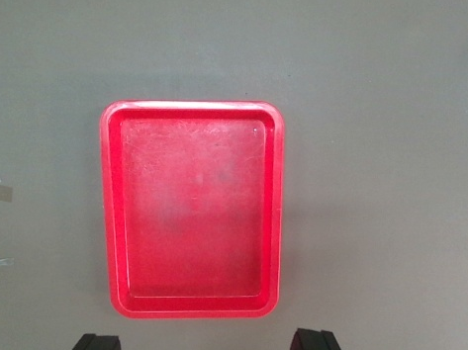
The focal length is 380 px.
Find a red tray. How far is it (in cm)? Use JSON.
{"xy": [193, 168], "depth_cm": 59.0}
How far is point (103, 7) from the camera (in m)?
0.538
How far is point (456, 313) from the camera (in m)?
0.657
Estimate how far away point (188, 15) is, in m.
0.544
